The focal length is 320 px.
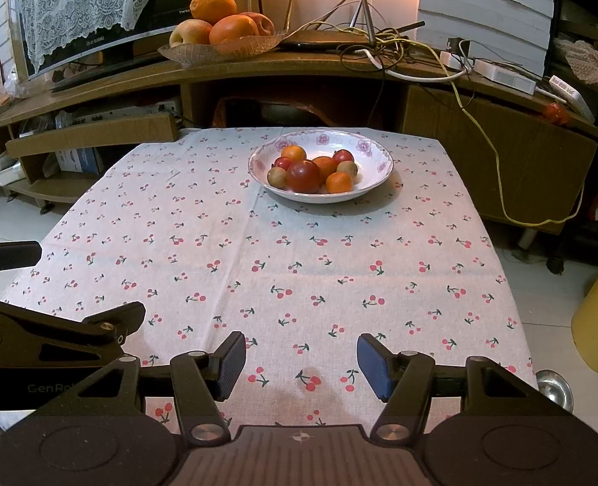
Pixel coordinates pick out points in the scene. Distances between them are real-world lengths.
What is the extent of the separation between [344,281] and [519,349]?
0.551 ft

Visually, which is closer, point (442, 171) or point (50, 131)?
point (442, 171)

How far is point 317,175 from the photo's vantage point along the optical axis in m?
0.349

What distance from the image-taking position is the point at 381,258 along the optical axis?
0.294 m

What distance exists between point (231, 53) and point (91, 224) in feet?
1.129

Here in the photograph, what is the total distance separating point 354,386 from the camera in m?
0.202

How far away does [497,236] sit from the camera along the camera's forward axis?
723mm

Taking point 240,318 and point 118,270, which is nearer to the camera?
point 240,318

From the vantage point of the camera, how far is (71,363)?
91 mm

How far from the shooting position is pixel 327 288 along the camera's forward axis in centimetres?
27.1

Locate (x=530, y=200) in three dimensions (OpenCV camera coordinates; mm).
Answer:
(466, -94, 510)

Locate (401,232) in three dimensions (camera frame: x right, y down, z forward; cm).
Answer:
(10.7, -1.1, 32.1)

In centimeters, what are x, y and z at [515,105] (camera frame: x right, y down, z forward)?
(39.6, -26.0, 44.1)

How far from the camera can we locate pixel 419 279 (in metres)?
0.271

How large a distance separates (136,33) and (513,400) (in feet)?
3.028

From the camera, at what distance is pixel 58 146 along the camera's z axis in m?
0.593

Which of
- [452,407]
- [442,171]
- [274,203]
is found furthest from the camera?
[442,171]

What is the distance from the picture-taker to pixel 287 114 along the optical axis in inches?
23.41

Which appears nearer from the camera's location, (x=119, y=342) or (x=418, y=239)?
(x=119, y=342)

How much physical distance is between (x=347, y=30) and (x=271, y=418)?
0.756 m

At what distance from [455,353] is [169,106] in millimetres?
612

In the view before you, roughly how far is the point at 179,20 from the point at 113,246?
59.8 cm

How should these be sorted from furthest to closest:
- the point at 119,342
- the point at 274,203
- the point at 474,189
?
1. the point at 474,189
2. the point at 274,203
3. the point at 119,342
